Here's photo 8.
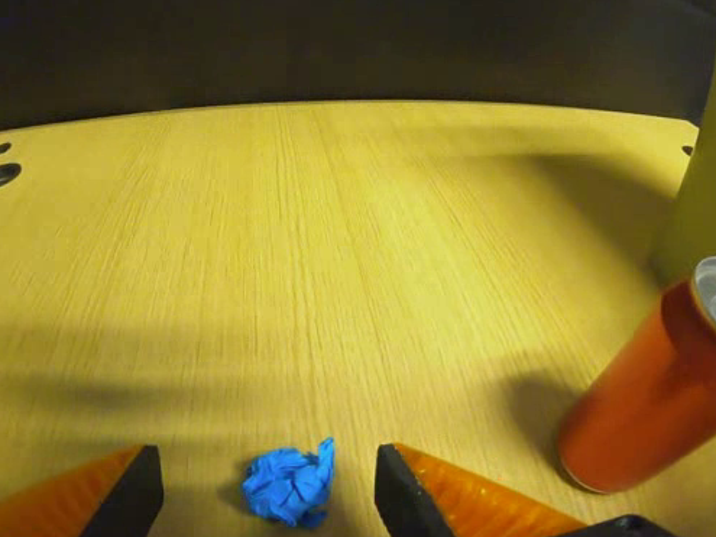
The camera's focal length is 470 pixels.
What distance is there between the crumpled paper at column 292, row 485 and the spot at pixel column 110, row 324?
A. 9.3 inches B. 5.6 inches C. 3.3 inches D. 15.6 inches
B
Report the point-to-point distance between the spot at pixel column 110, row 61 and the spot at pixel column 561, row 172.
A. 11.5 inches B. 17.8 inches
B
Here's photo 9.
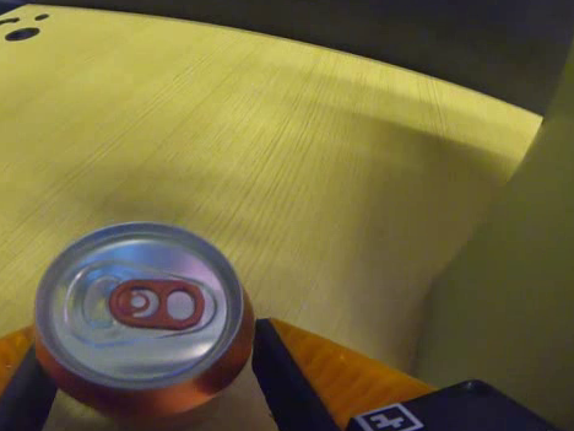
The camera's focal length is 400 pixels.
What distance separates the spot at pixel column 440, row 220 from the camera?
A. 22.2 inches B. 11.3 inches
B
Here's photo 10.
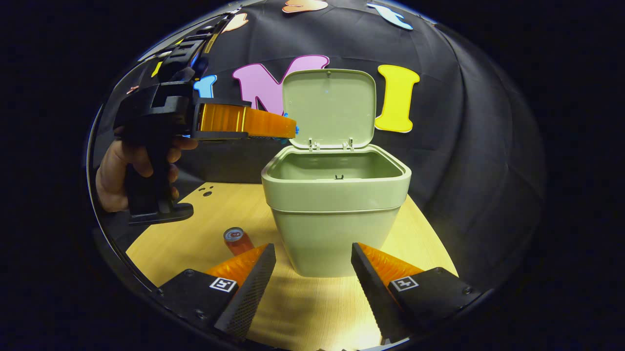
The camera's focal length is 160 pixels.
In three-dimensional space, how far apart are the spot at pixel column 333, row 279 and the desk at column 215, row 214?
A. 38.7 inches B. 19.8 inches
B
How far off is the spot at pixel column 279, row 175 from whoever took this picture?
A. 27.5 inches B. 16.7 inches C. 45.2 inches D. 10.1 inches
D
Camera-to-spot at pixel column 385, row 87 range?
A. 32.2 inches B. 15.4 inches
B
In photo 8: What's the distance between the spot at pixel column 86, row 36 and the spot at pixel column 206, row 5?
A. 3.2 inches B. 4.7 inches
B
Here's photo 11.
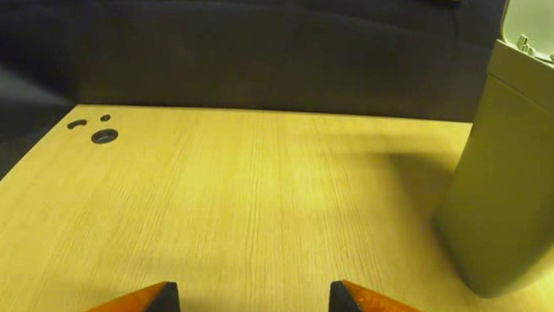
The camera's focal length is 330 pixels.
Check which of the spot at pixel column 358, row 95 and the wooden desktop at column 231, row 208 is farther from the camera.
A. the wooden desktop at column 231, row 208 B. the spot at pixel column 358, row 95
B
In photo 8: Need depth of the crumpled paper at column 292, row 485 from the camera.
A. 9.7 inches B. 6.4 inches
B
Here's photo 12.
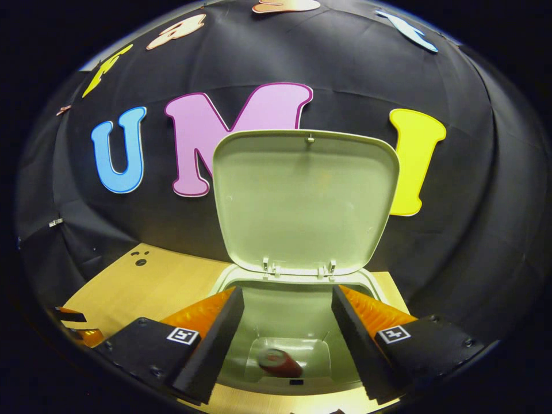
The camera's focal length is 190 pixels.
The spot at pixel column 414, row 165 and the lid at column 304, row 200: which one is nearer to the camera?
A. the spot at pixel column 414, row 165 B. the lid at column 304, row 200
B
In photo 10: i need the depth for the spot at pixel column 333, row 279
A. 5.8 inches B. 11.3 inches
B
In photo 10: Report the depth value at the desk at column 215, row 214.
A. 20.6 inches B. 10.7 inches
A
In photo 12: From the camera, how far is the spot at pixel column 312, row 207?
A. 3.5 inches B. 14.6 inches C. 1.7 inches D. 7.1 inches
D
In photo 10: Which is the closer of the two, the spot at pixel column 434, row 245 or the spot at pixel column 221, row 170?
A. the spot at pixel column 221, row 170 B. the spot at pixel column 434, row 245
B
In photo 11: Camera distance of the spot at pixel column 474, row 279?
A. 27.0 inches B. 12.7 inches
B
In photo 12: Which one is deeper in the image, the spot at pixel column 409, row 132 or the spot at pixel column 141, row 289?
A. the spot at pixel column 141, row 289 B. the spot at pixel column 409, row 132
A
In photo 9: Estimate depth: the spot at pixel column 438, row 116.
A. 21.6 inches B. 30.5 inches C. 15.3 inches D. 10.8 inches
C
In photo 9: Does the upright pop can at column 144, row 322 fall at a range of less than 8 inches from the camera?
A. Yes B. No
A
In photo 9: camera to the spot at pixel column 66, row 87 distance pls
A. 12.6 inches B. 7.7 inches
A
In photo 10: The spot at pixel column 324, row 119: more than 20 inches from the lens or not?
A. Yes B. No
B
